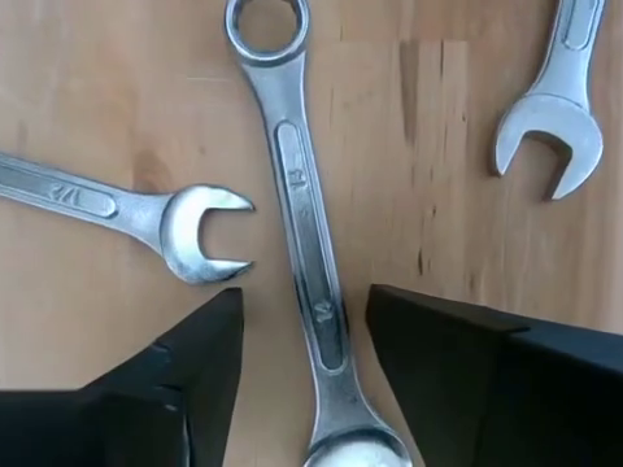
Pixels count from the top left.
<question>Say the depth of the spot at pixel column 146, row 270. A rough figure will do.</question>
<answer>11 centimeters</answer>
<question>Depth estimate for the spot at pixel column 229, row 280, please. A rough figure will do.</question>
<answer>11 centimeters</answer>
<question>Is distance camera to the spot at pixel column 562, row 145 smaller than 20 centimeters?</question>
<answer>Yes</answer>
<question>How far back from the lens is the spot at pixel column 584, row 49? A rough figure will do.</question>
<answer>11 centimeters</answer>
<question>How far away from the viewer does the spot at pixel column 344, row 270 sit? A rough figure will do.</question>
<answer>11 centimeters</answer>
